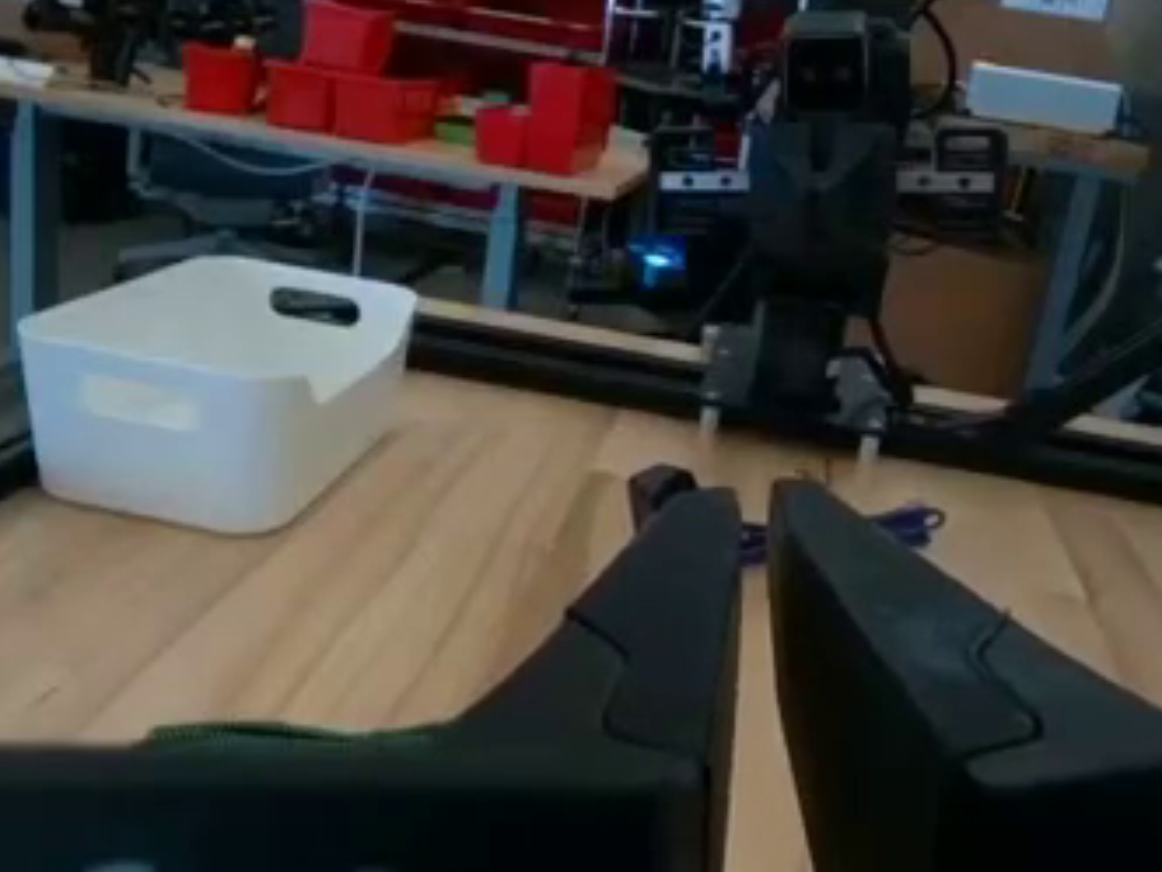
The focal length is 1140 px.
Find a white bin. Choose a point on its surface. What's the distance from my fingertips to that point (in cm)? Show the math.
Where the fingertips would meet: at (770, 542), depth ≈ 11.0 cm
White bin: at (211, 404), depth ≈ 51.1 cm
Forward = object depth - fingertip depth = 51.1 - 11.0 = 40.1 cm
Right of the fingertips ≈ -21.5 cm
Down from the fingertips ≈ 0.8 cm
Straight-line distance = √(forward² + right² + down²) = √(40.1² + (-21.5)² + 0.8²) = 45.5 cm
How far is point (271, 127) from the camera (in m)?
2.299
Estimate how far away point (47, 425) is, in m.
0.528
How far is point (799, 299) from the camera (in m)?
0.754
